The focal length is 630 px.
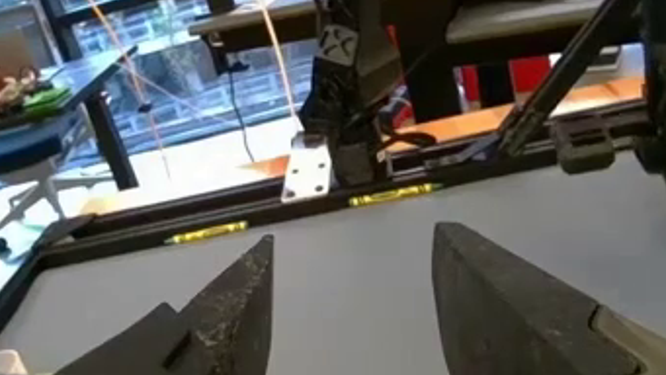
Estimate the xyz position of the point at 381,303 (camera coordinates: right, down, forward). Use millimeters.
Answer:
(36, 89, 498)

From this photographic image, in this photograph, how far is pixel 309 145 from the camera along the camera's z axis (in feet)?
2.465

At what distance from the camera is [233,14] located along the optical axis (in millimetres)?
1033

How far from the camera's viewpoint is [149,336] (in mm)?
66

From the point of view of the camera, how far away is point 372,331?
0.474 m

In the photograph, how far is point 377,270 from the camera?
53.6 centimetres

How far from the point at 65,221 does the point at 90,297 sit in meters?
0.172

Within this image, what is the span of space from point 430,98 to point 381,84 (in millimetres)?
381

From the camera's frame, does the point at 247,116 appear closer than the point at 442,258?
No

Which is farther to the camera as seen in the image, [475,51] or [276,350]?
[475,51]

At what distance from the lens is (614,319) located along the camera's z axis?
0.073m

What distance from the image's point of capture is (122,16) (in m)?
3.239

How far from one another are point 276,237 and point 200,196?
0.136 meters

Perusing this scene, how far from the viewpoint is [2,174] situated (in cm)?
284.0

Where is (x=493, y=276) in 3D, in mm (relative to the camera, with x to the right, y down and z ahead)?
(21, 11, 85)

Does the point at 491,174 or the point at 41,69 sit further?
the point at 41,69

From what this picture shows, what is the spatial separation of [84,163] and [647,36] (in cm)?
299.4

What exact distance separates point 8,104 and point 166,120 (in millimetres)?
1420

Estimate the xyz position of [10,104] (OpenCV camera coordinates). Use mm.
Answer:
(-1041, -266, 1943)

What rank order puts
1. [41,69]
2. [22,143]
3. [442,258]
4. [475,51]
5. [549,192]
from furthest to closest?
[22,143] > [41,69] > [475,51] > [549,192] > [442,258]

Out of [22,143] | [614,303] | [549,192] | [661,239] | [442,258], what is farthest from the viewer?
[22,143]

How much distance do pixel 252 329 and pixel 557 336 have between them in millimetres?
37

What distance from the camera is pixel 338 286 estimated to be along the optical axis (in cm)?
52.8
